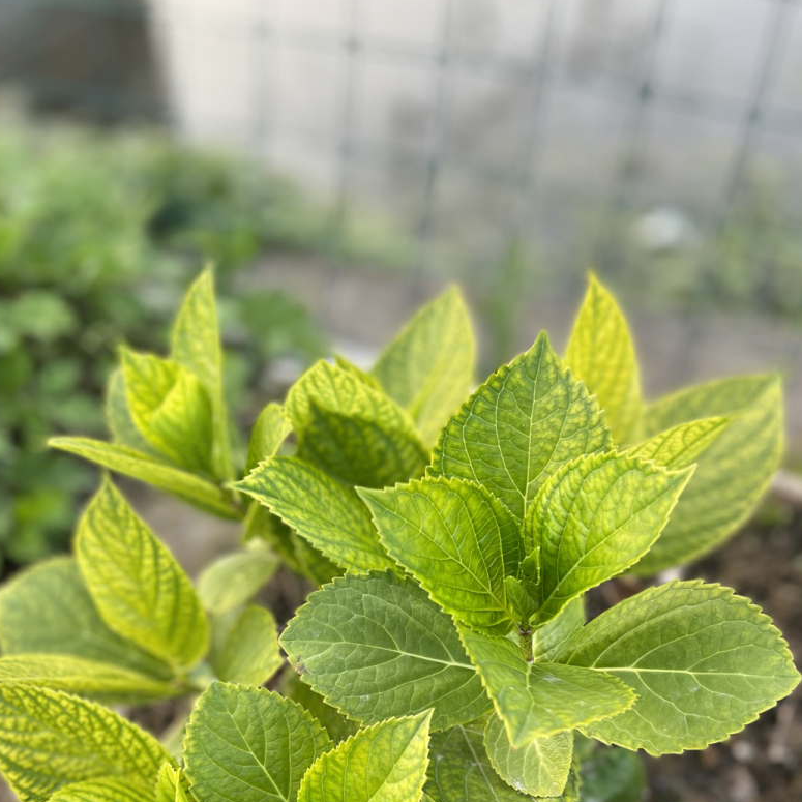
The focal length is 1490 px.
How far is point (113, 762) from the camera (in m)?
0.72
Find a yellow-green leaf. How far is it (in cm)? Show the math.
Location: (206, 364)
Opposite edges: (194, 283), (225, 481)
Size in the image = sqrt((225 - 194)**2 + (481 - 283)**2) = 200 px
Physical size ~ 10.6 cm
Depth = focal length * physical size / size in the image = 1490 * 10.6 / 200 = 79.0 cm
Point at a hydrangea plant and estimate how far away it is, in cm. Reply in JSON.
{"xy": [394, 686], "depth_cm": 66.6}
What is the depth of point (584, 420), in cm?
66.9
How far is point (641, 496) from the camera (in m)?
0.63
